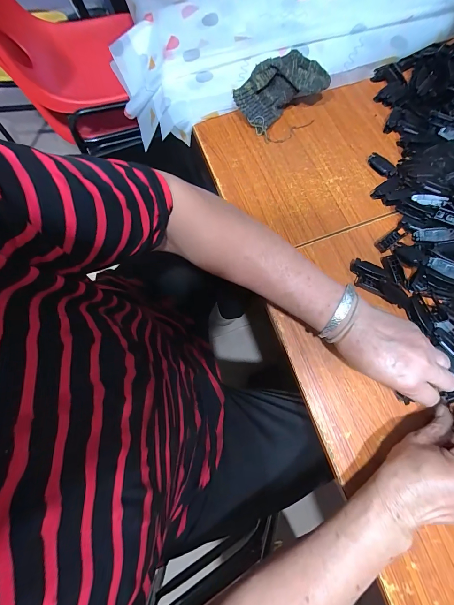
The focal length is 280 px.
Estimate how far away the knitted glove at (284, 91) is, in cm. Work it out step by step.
Endpoints: (242, 114), (315, 60)
Real span ≈ 14.7 cm
Span in the image = √((315 - 242)² + (114 - 60)²) = 91 px
Depth = focal length × real span / span in the image = 280 × 14.7 / 91 = 45.2 cm
